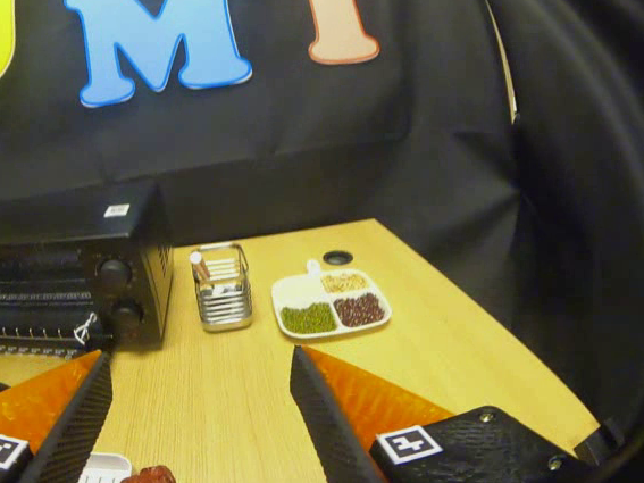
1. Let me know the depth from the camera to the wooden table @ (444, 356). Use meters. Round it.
approx. 0.40 m
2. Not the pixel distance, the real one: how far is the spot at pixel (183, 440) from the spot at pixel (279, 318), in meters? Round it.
approx. 0.22 m
